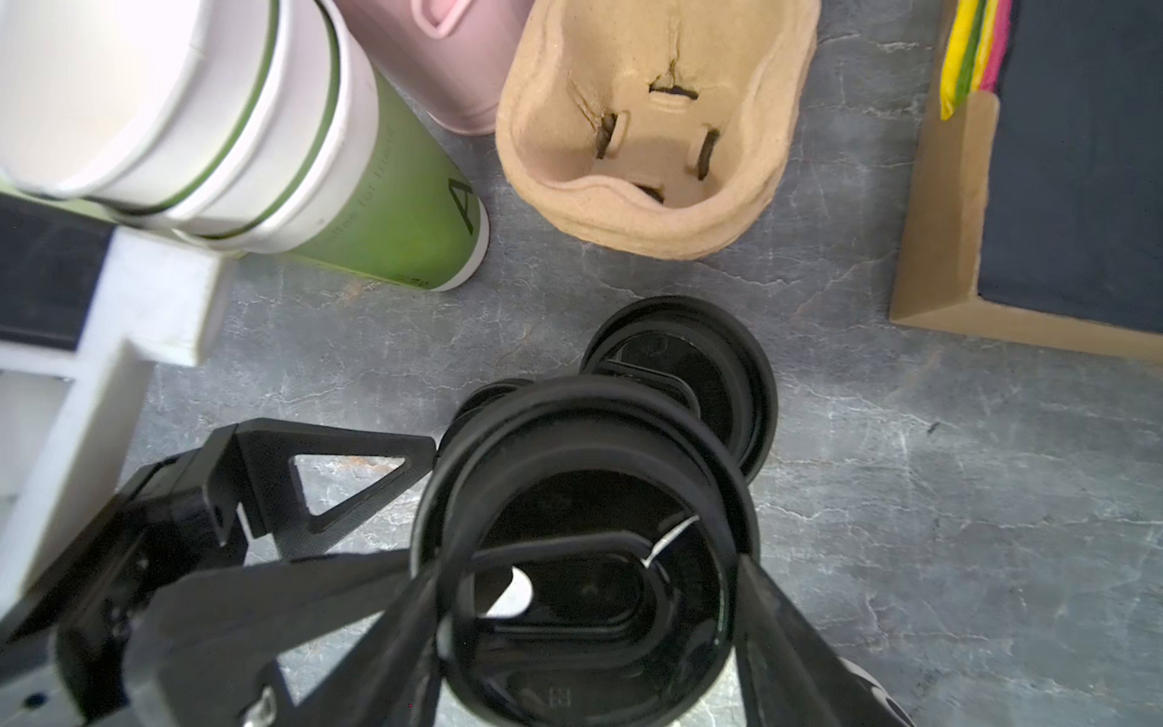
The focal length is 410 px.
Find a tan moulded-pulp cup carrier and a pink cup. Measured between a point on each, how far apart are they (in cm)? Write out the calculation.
Tan moulded-pulp cup carrier: at (648, 112), depth ≈ 18.6 cm
Pink cup: at (442, 46), depth ≈ 17.4 cm
Difference across the image ≈ 9.2 cm
Depth difference = 18.6 − 17.4 = 1.2 cm
Straight-line distance = √(difference across the image² + depth difference²) = √(9.2² + 1.2²) = 9.3 cm
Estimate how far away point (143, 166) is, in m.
0.094
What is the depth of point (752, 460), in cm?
16.2
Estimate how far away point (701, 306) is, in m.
0.171
